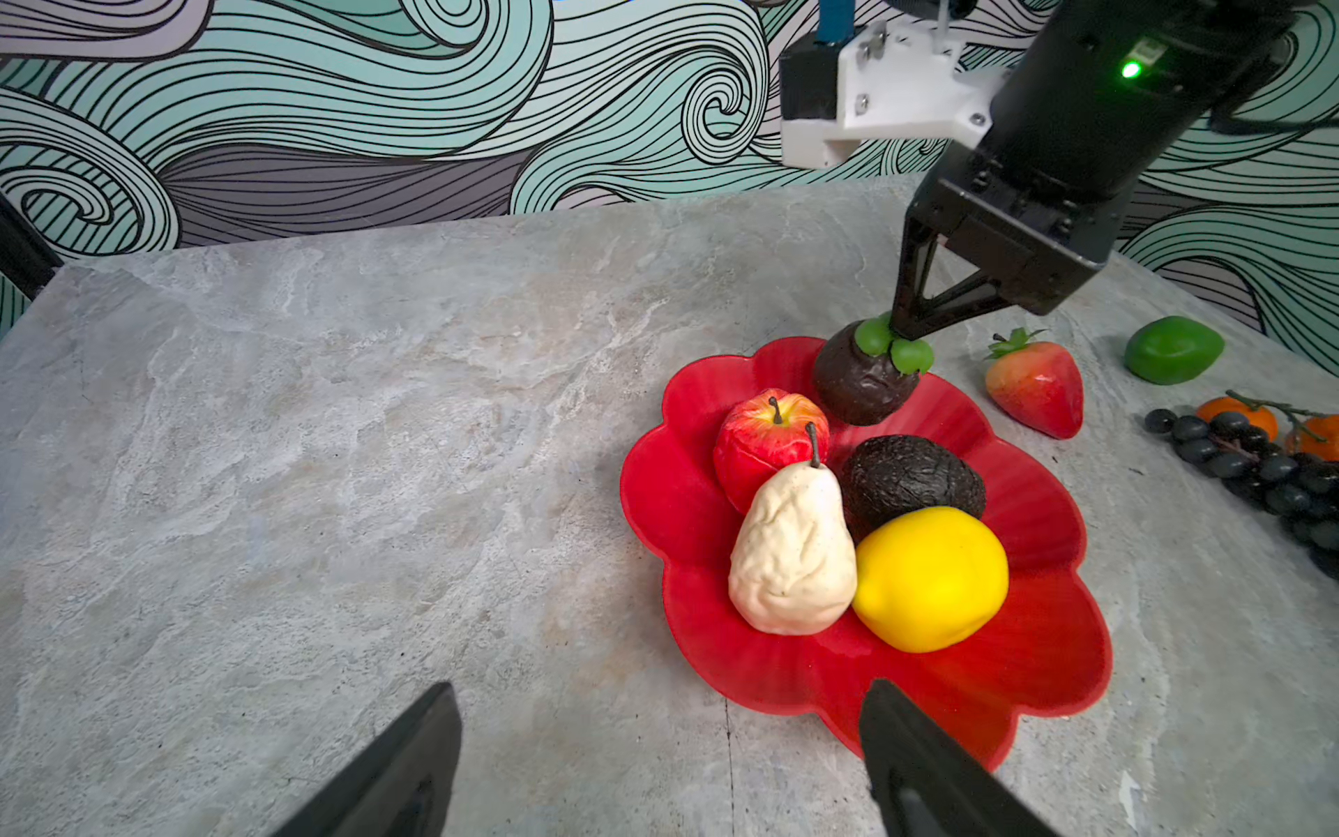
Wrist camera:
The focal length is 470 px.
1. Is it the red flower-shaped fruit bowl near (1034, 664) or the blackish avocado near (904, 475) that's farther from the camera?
The blackish avocado
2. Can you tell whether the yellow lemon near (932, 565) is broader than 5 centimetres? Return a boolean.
True
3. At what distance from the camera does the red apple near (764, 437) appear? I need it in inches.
Approximately 10.3 inches
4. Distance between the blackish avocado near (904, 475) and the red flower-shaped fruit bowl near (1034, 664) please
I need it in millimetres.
Approximately 100 millimetres
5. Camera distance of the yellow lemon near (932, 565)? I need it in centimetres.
Approximately 22.6 centimetres
